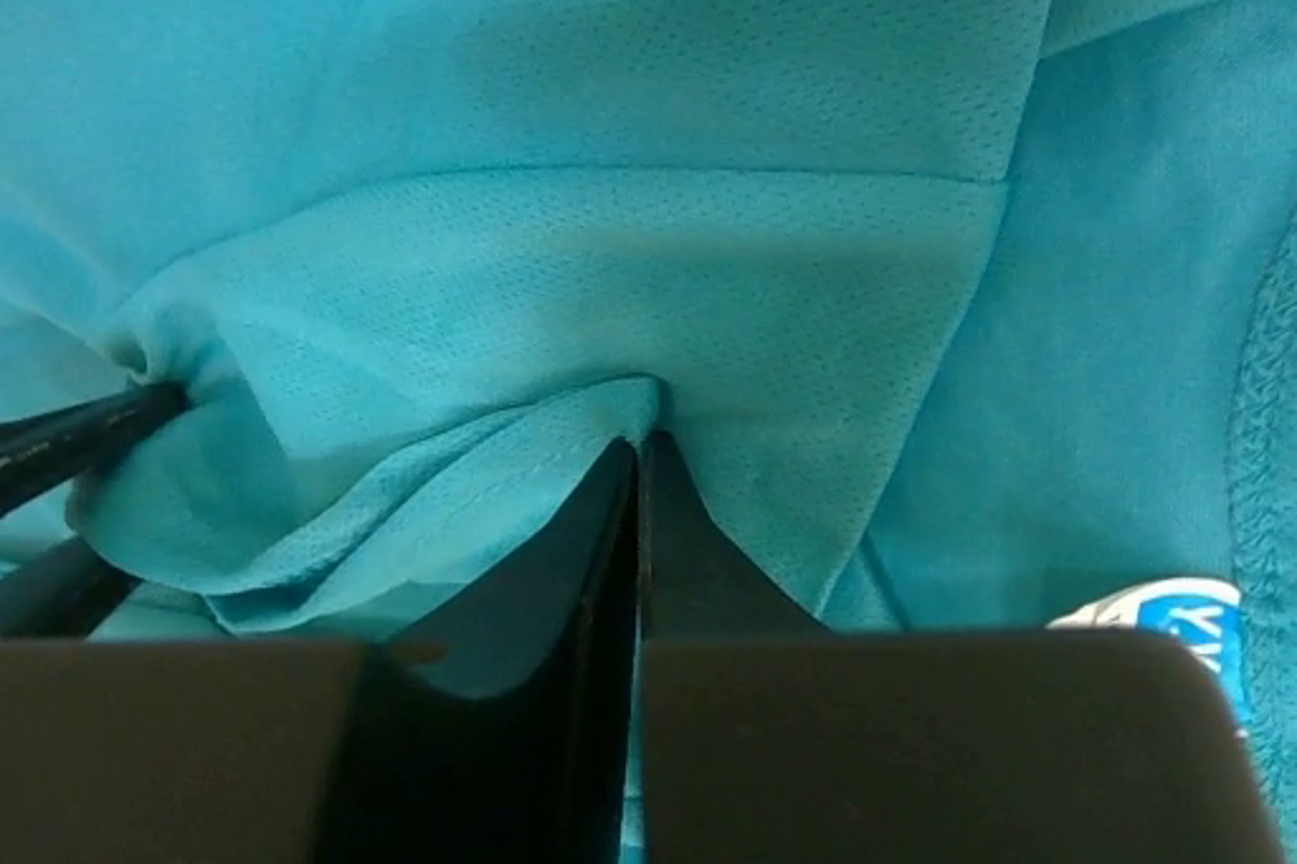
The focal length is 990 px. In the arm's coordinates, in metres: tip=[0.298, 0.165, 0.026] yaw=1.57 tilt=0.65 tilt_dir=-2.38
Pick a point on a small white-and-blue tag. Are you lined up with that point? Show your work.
Small white-and-blue tag: pixel (1196, 619)
Going straight down, the gripper lands at: (640, 446)
Gap right in the image ≈ 0.077 m
Gap up in the image ≈ -0.007 m
Image right, in the arm's axes = (cos(yaw), sin(yaw)) = (cos(1.57), sin(1.57)) = (0.001, 1.000)
Image up, in the arm's axes = (-sin(yaw), cos(yaw)) = (-1.000, 0.001)
Move = gap right * image right + gap up * image up = 0.077 * (0.001, 1.000) + (-0.007) * (-1.000, 0.001) = (0.007, 0.077) m
New position = tip + move = (0.298, 0.165) + (0.007, 0.077) = (0.305, 0.242) m
Length of the move = sqrt(0.007^2 + 0.077^2) = 0.077 m
Lined up (within 0.02 m)? 0.077 >= 0.02, so no
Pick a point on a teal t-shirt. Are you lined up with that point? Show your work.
Teal t-shirt: pixel (619, 92)
Going straight down, the gripper lands at: (640, 446)
Gap right in the image ≈ 0.002 m
Gap up in the image ≈ 0.054 m
Image right, in the arm's axes = (cos(yaw), sin(yaw)) = (cos(1.57), sin(1.57)) = (0.001, 1.000)
Image up, in the arm's axes = (-sin(yaw), cos(yaw)) = (-1.000, 0.001)
Move = gap right * image right + gap up * image up = 0.002 * (0.001, 1.000) + 0.054 * (-1.000, 0.001) = (-0.054, 0.002) m
New position = tip + move = (0.298, 0.165) + (-0.054, 0.002) = (0.244, 0.167) m
Length of the move = sqrt((-0.054)^2 + 0.002^2) = 0.054 m
Lined up (within 0.02 m)? 0.054 >= 0.02, so no
